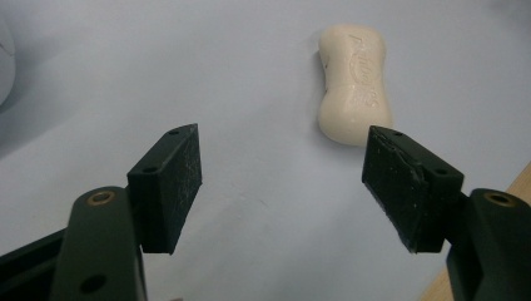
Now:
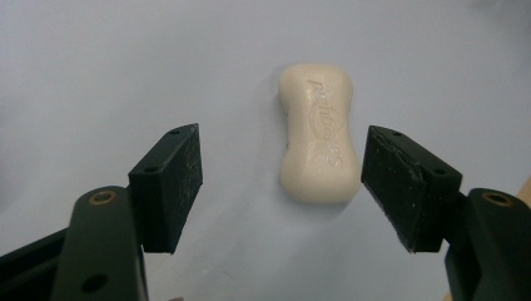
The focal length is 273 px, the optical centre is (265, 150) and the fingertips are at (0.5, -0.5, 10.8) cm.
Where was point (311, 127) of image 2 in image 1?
[351, 73]
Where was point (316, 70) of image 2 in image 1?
[356, 29]
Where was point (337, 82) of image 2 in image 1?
[374, 39]
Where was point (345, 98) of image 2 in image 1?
[380, 54]
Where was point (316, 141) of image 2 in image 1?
[355, 84]
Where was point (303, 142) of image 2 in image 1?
[343, 85]
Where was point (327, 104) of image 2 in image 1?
[365, 56]
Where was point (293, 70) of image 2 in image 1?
[335, 28]
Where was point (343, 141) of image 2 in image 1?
[379, 88]
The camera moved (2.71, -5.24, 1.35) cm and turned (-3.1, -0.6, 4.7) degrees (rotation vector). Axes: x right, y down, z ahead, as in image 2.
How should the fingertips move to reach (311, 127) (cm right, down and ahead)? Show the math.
Same point in image 1: (351, 73)
Lens distortion: small
Corrected for the turn = (351, 73) rotated by (3.1, 0.6, -4.7) degrees = (348, 49)
Disparity in y = 49 − 127 = -78 px
Pixels from centre = 49 − 150 = -101 px
Depth = (focal length × move down − pixels from centre × move ahead) / disparity = (273 × (-5.24) − (-101) × 1.35) / (-78) = (-1430.52 − (-136.35)) / (-78) = -1294.17 / (-78) = 16.6 cm
Right of the camera = (x − centre x) × depth / focal length = (311 − 265) × 16.6 / 273 = 2.8 cm
Down from the camera = (y − centre y) × depth / focal length = (127 − 150) × 16.6 / 273 = -1.4 cm
From the fingertips = (right, down, depth) − fingertips = (2.8, -1.4, 16.6) − (0.5, -0.5, 10.8) = (2.3, -0.9, 5.8) cm
Between the fingers? no
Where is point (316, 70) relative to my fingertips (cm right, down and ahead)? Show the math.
Same point in image 1: (356, 29)
Lens distortion: small
Corrected for the turn = (356, 29) rotated by (3.1, 0.6, -4.7) degrees = (351, 3)
Disparity in y = 3 − 70 = -67 px
Pixels from centre = 3 − 150 = -147 px
Depth = (focal length × move down − pixels from centre × move ahead) / disparity = (273 × (-5.24) − (-147) × 1.35) / (-67) = (-1430.52 − (-198.45)) / (-67) = -1232.07 / (-67) = 18.4 cm
Right of the camera = (x − centre x) × depth / focal length = (316 − 265) × 18.4 / 273 = 3.4 cm
Down from the camera = (y − centre y) × depth / focal length = (70 − 150) × 18.4 / 273 = -5.4 cm
From the fingertips = (right, down, depth) − fingertips = (3.4, -5.4, 18.4) − (0.5, -0.5, 10.8) = (2.9, -4.9, 7.6) cm
Between the fingers? no
